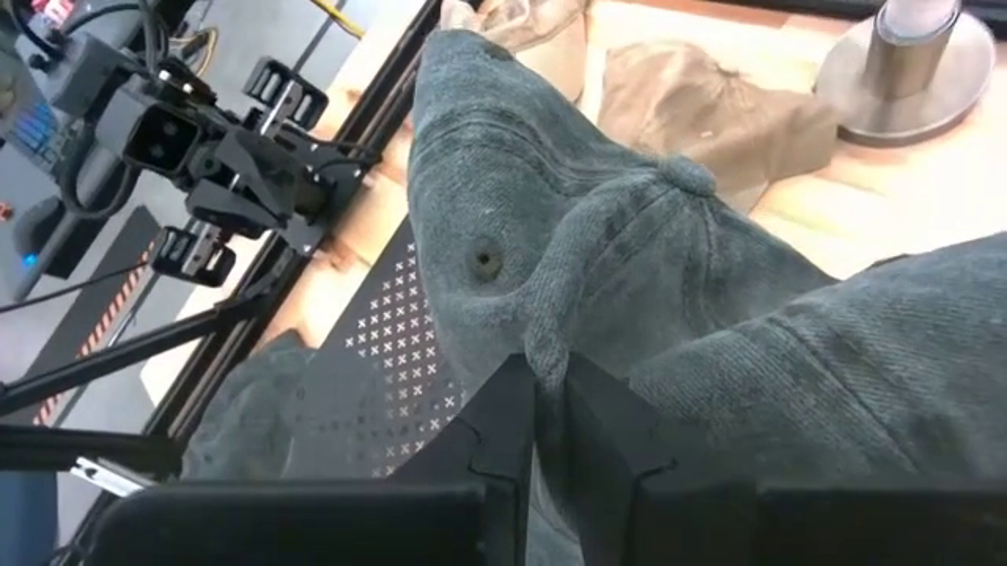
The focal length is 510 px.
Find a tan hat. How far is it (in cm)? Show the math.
Pixel: (683, 107)
Opposite edges: (604, 79), (814, 169)
Size in the image = sqrt((814 - 604)**2 + (169 - 79)**2) = 228 px
True size ~ 17.6 cm
Distance from the camera = focal length * true size / size in the image = 510 * 17.6 / 228 = 39.4 cm
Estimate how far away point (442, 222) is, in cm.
11.6
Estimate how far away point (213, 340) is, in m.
0.633
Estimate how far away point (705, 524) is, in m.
0.049
